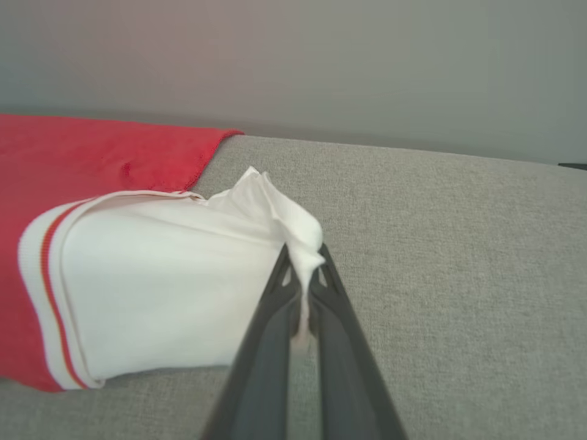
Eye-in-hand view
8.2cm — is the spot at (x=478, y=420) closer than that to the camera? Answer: no
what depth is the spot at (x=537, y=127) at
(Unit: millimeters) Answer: Approximately 361mm.
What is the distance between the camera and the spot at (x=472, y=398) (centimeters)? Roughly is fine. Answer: Roughly 15cm from the viewpoint.
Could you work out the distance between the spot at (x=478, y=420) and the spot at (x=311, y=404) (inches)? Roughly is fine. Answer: 3in
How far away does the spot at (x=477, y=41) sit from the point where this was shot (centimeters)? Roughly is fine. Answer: Roughly 28cm.
